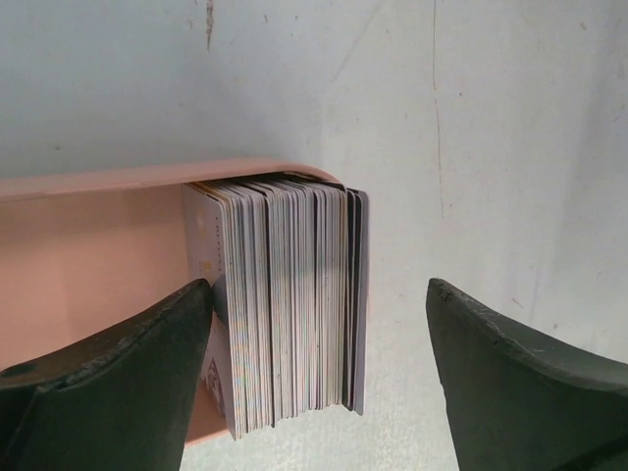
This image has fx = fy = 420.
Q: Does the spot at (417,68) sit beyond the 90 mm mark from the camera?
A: Yes.
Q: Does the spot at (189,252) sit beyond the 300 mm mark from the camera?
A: No.
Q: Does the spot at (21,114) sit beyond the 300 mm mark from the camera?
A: No.
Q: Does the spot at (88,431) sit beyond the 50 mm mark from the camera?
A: Yes.
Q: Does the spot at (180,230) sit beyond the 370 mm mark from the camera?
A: No.
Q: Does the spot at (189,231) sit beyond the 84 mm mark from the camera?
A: Yes.
